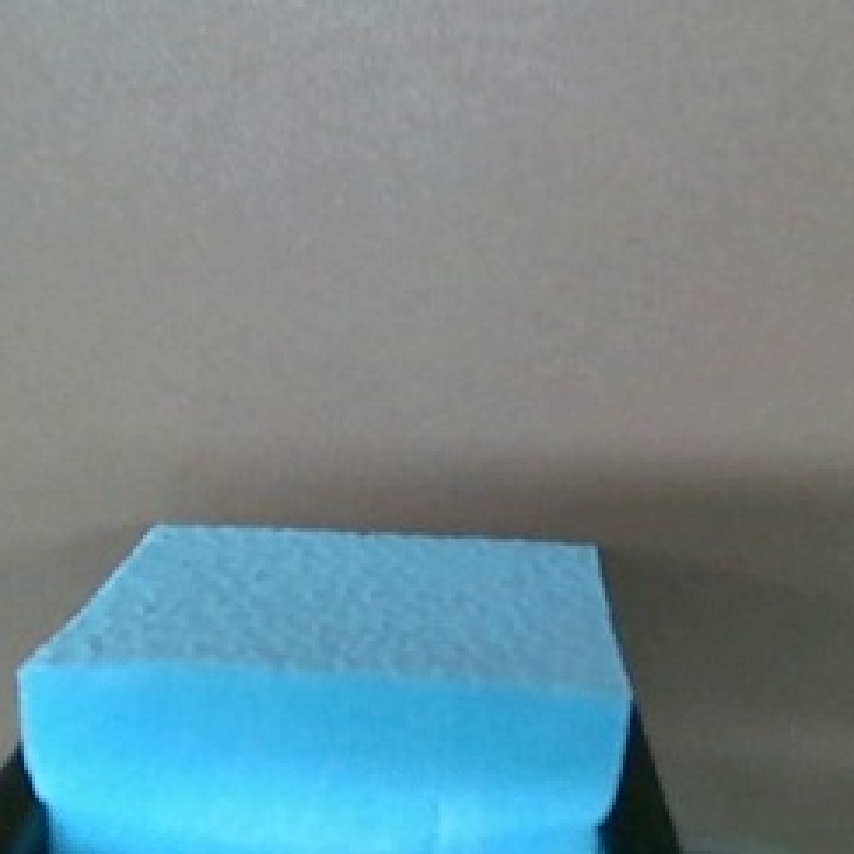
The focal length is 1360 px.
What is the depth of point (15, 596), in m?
0.188
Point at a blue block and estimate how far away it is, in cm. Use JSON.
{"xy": [327, 757], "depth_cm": 12.5}
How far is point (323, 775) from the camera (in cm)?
12.5
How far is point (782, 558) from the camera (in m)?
0.181
